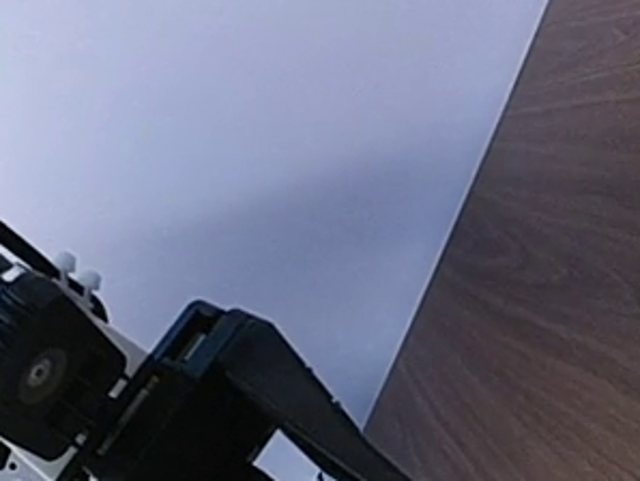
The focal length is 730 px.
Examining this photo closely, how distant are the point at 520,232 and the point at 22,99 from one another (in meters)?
0.506

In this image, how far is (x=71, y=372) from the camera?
0.543 ft

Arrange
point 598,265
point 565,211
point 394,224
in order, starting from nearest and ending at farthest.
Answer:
point 598,265 → point 565,211 → point 394,224

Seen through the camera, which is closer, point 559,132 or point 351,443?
point 351,443

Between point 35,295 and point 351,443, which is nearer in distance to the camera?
point 35,295

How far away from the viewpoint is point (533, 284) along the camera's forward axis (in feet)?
1.663

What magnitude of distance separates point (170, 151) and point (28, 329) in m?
0.599

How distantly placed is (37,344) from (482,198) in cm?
57.0

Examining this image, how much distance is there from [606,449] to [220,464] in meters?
0.228

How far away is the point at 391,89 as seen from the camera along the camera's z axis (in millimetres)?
747

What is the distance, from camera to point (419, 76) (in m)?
0.748

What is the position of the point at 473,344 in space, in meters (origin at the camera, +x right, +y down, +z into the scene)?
(0.122, 0.082, 0.565)

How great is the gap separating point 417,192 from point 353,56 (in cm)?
15.6

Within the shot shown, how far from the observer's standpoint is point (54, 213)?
722 millimetres

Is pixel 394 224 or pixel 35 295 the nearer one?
pixel 35 295

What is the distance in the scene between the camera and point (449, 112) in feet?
2.478

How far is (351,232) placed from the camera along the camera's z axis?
29.87 inches

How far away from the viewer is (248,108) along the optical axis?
0.733 metres

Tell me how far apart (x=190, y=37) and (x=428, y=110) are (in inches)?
10.10

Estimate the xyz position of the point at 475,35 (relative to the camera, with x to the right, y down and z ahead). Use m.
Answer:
(0.164, -0.221, 0.750)

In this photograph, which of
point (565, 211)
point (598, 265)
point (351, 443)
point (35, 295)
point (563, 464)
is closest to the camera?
point (35, 295)

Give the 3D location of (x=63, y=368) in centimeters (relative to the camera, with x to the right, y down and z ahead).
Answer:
(-6.0, 2.9, 16.2)

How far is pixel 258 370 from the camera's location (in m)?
0.203
